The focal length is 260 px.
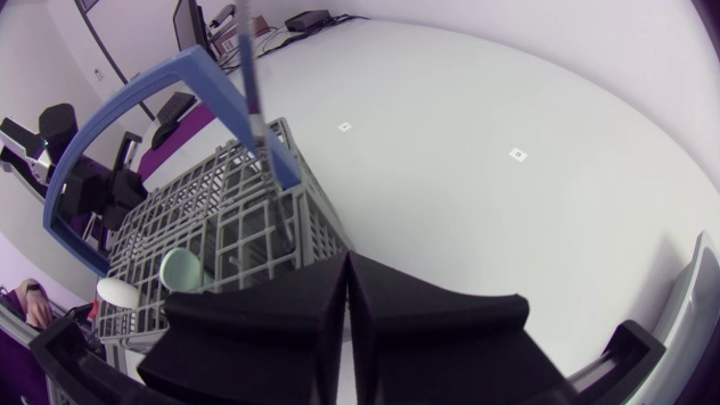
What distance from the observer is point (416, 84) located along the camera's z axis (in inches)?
14.82

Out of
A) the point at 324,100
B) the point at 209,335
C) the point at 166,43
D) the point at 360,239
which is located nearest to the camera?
the point at 209,335

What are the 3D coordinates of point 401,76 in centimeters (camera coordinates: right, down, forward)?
(7.3, -21.5, 40.4)

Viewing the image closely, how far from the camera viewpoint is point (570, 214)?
0.616ft

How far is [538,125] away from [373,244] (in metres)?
0.250

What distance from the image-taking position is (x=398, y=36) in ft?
1.733

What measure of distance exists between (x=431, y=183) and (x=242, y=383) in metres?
0.252

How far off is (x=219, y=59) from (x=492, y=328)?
1638mm

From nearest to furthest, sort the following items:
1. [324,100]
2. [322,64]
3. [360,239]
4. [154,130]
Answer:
[360,239]
[324,100]
[322,64]
[154,130]

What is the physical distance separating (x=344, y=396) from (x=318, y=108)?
0.409m

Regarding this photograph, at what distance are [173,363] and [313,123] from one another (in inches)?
15.57

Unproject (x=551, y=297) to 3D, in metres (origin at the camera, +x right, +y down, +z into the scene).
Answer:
(0.156, 0.079, 0.158)

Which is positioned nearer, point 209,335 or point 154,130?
point 209,335

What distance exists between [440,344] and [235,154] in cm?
19.7

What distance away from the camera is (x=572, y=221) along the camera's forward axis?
0.183 meters

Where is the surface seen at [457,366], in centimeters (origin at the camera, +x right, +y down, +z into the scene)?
(1.7, 2.9, 3.6)

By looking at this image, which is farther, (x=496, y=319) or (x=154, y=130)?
(x=154, y=130)

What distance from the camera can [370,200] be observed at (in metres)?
0.271

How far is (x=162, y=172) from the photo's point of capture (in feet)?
1.671

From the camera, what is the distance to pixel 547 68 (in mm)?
315

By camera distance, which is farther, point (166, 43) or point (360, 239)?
point (166, 43)

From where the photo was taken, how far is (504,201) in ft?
0.729

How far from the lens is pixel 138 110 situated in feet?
6.009
